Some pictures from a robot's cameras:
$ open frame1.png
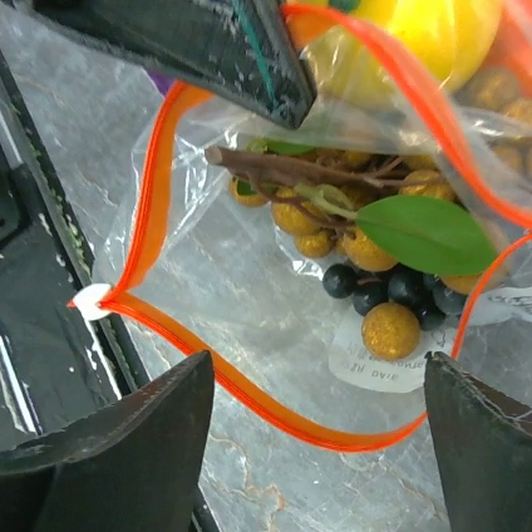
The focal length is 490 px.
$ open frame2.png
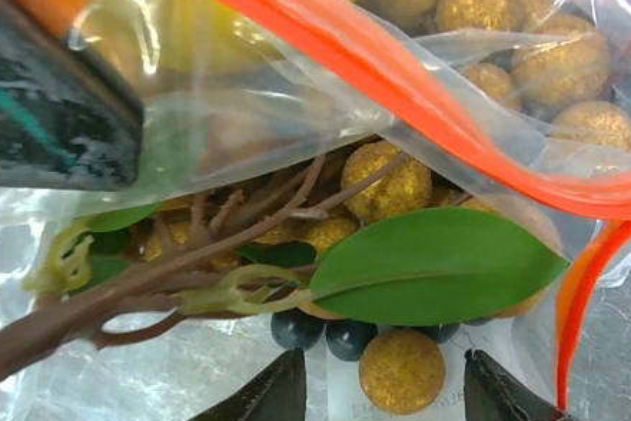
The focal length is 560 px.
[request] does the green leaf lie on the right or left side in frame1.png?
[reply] right
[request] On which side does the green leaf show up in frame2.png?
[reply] right
